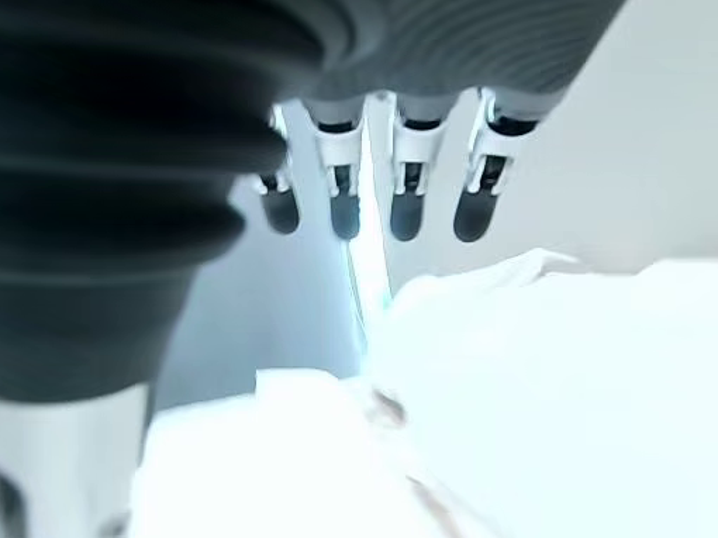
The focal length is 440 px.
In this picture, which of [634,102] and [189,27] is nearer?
[189,27]

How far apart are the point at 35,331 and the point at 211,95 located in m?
0.040

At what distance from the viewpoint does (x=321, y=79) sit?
0.250ft

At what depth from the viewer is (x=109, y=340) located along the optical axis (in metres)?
0.065

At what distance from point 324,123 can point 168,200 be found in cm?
9.1

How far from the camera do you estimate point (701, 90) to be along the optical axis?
0.413m

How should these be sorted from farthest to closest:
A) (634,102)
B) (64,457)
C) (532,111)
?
1. (634,102)
2. (532,111)
3. (64,457)

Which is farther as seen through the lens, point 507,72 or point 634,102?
point 634,102

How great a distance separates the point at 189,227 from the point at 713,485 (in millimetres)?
316

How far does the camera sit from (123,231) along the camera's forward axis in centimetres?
5.8

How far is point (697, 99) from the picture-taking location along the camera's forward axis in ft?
1.372

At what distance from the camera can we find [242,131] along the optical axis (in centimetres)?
6.2

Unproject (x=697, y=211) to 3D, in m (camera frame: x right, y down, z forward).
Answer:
(0.310, -0.051, 0.430)

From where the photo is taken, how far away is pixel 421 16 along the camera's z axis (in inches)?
2.80

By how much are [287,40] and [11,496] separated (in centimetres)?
8.4

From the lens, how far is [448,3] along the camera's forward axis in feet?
0.228

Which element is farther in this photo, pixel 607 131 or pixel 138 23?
pixel 607 131

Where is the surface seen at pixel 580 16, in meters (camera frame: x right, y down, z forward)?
(0.035, -0.039, 0.076)

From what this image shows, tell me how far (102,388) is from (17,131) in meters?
0.040

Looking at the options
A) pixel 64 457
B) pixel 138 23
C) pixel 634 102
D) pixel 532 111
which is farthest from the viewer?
pixel 634 102

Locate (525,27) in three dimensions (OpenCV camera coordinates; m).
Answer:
(0.027, -0.038, 0.076)

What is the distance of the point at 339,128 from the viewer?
15.0cm

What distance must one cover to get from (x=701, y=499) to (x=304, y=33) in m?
0.316
